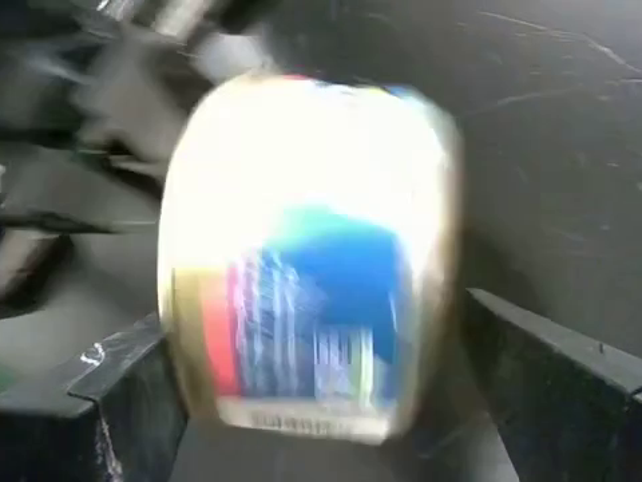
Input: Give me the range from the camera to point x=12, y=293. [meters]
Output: 0.167 meters
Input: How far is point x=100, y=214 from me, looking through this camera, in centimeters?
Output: 13.3 centimeters
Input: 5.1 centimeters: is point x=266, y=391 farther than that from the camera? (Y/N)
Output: Y
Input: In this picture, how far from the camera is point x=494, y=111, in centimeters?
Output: 15.8 centimeters
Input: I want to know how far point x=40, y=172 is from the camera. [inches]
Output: 4.9 inches
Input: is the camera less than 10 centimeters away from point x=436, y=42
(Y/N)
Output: N
